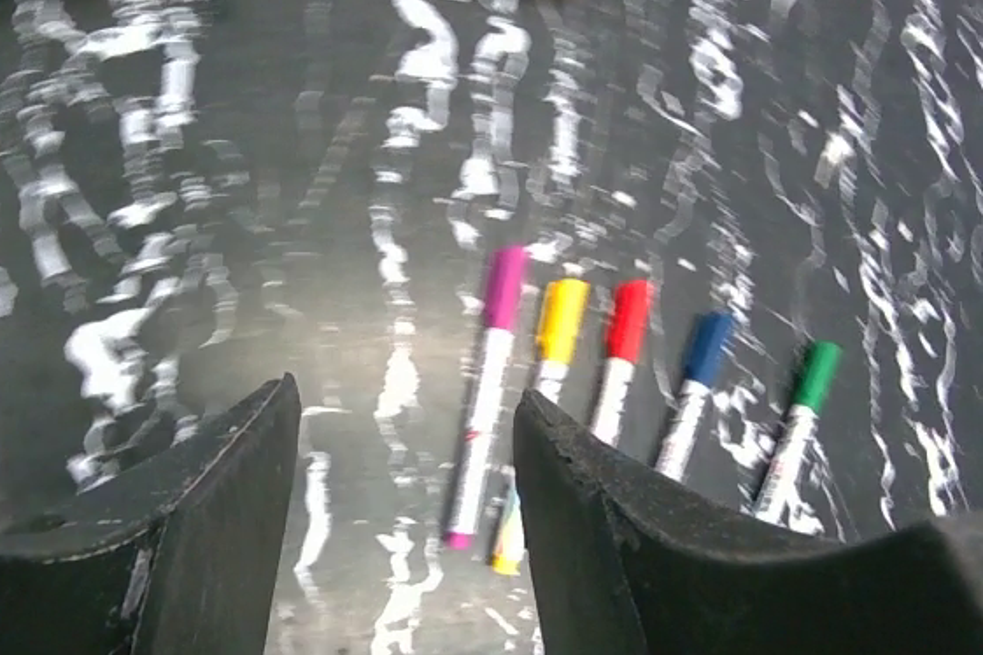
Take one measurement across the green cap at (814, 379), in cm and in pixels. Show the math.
Real span ≈ 3.6 cm
Opposite edges: (806, 404), (828, 341)
Span in pixels = √((828 - 806)² + (404 - 341)²) = 67 px
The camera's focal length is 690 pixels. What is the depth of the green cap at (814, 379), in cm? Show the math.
Depth = focal length · real span / span in pixels = 690 · 3.6 / 67 = 37.1 cm
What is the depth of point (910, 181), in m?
0.408
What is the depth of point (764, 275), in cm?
37.3
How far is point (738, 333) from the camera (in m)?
0.364
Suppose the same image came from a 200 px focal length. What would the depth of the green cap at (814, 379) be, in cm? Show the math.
Depth = focal length · real span / span in pixels = 200 · 3.6 / 67 = 10.7 cm
